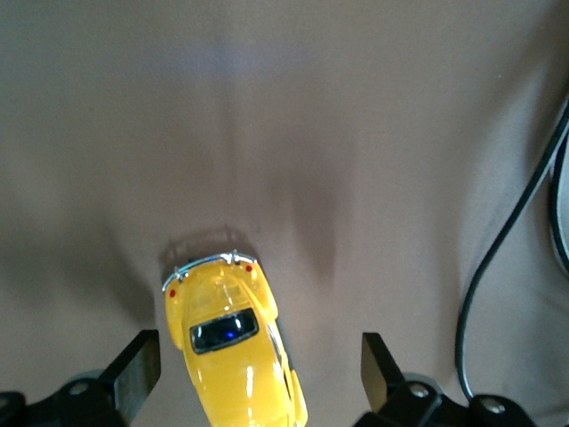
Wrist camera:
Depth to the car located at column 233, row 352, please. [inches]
It's 5.2in away.
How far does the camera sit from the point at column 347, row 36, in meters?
The depth is 0.139m.
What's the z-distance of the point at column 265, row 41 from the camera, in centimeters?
Looks like 13.2cm.
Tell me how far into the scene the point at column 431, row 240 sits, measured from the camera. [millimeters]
Estimated at 181mm.
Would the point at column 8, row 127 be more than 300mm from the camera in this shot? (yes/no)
no
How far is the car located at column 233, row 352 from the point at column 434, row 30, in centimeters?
Close to 15.7cm.
